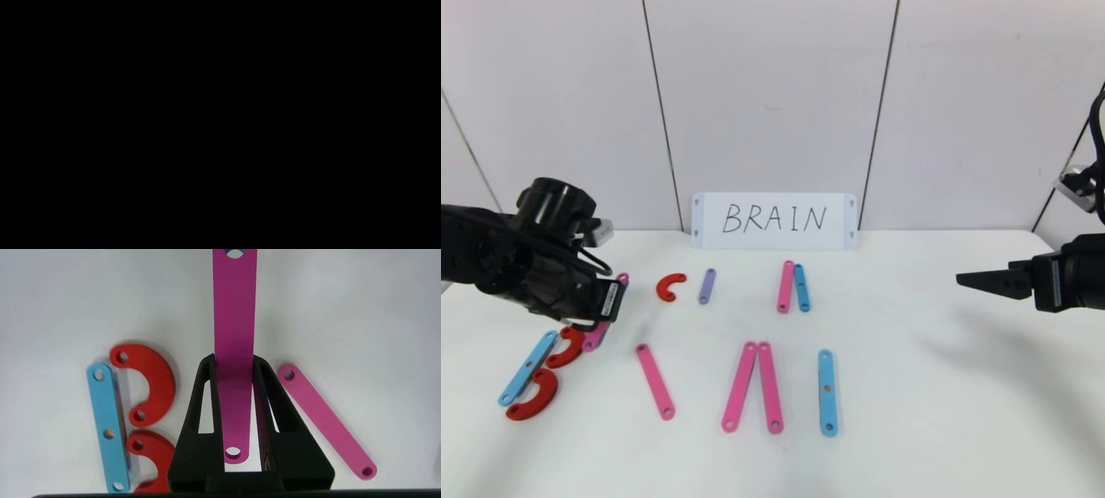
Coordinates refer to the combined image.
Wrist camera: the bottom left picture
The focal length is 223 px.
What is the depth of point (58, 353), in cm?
18.7
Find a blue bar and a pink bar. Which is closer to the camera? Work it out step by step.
Blue bar: at (107, 426), depth ≈ 18.3 cm
Pink bar: at (233, 318), depth ≈ 11.1 cm
Comparison: 11.1 < 18.3
Closer to the camera: pink bar
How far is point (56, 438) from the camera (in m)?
0.20
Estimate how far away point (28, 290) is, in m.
0.18
